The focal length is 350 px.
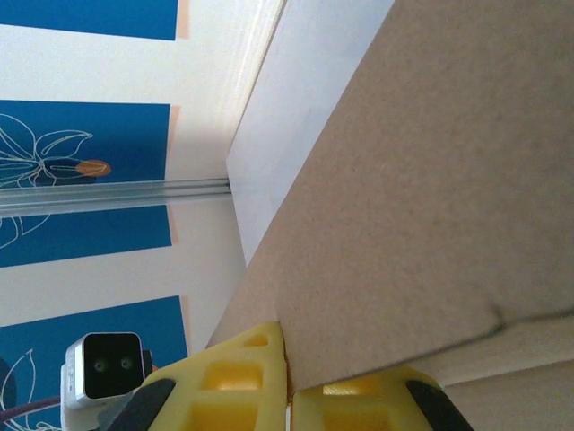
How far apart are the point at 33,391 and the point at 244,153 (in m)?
0.537

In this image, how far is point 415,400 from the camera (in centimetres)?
6.0

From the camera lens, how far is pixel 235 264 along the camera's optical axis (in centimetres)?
79.0

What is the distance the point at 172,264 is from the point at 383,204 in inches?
29.16

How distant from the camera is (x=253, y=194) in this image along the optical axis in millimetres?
620

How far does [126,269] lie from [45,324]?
16.3 centimetres

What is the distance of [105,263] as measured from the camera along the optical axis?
70.0 cm

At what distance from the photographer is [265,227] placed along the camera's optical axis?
0.572 meters

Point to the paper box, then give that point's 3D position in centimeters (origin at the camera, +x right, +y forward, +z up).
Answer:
[430, 197], at (1.9, 4.6, 0.2)

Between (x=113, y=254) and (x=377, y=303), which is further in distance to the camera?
(x=113, y=254)

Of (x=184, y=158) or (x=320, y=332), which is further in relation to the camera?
(x=184, y=158)

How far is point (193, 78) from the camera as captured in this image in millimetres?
526

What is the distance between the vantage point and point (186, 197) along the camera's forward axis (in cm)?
80.8

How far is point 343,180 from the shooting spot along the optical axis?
6.6 cm

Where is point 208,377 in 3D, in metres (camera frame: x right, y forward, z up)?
(-0.015, 0.067, -0.031)

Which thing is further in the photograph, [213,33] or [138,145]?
[138,145]

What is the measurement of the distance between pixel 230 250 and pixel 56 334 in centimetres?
36.0

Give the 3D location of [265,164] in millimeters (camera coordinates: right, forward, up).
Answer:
(-32, 554, 80)
